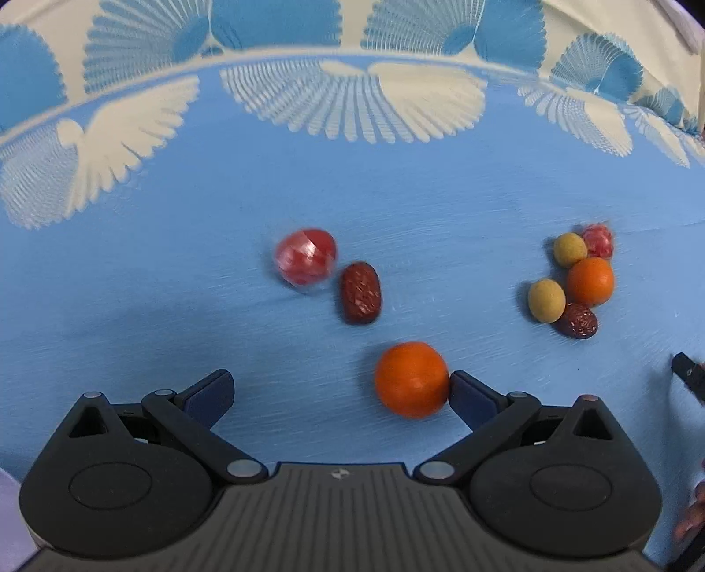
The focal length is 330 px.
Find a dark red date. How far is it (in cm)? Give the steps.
Pixel: (360, 293)
Edge pixels: (357, 261), (363, 324)
Span in the image = √((363 - 357)² + (324 - 261)²) = 63 px
Real span ≈ 3.3 cm
Depth = focal length · real span / span in the image = 330 · 3.3 / 63 = 17.3 cm
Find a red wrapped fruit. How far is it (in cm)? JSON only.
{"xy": [598, 241], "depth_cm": 18.7}
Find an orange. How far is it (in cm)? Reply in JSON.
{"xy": [411, 379], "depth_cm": 13.9}
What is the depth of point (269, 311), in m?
0.175
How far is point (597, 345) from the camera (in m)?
0.174
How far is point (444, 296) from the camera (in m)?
0.184
